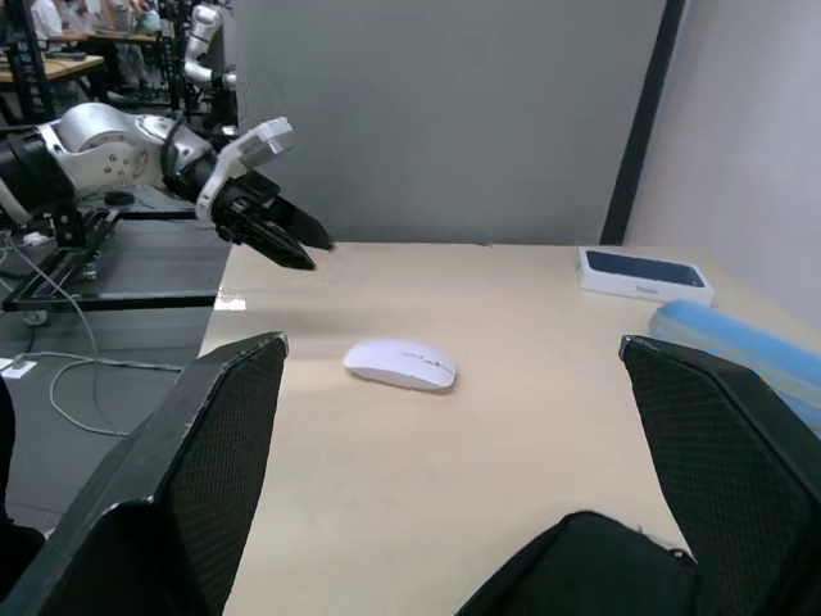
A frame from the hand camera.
Along its longest axis, how long is the white mouse in m? around 0.105m
distance camera the white mouse
Give it in m. Around 0.477m.
